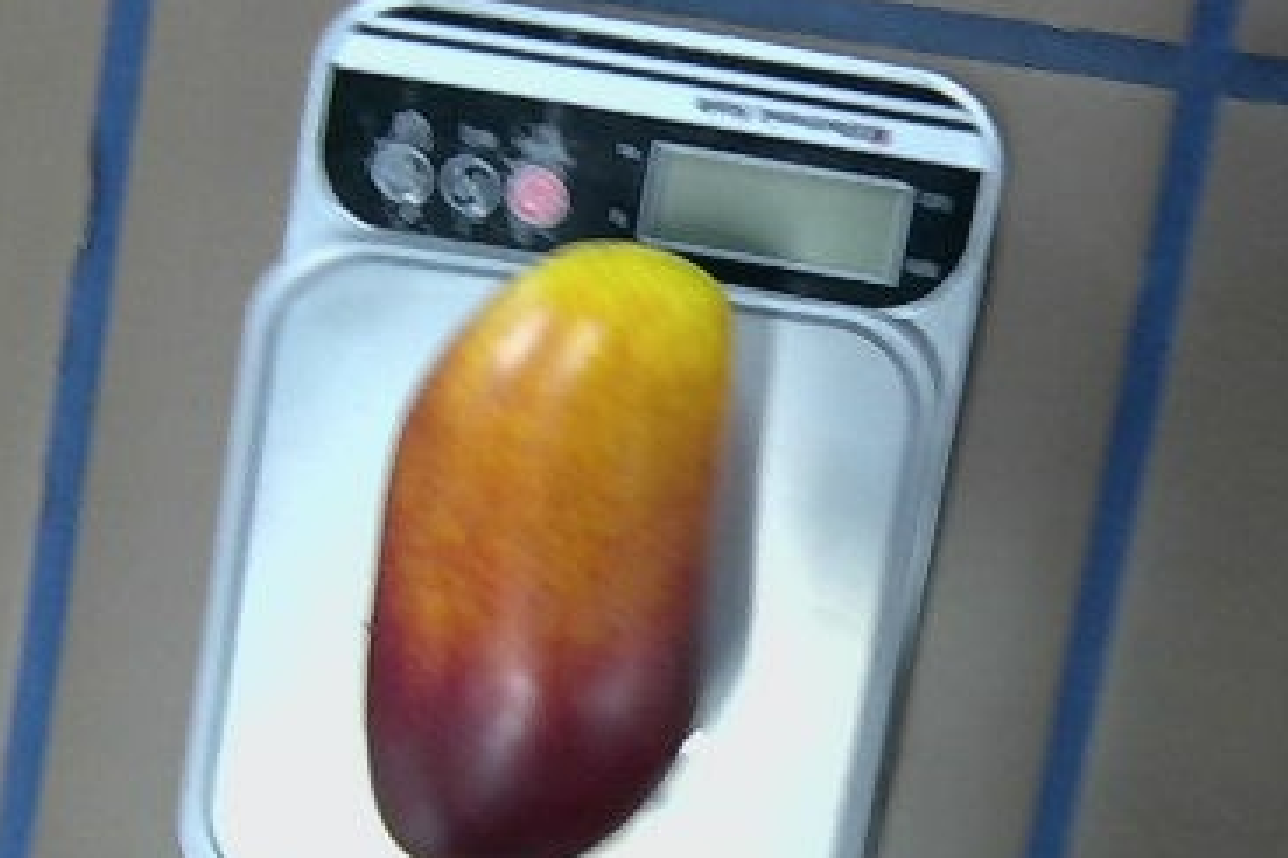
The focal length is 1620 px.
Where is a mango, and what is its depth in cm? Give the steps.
Location: (551, 509)
Opposite edges: (378, 546), (709, 580)
Size in the image = √((709 − 378)² + (580 − 546)²) = 333 px
True size ≈ 6.0 cm
Distance = focal length × true size / size in the image = 1620 × 6.0 / 333 = 29.2 cm
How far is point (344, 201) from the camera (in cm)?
34.2
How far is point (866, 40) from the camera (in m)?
0.356
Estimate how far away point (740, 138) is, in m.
0.338
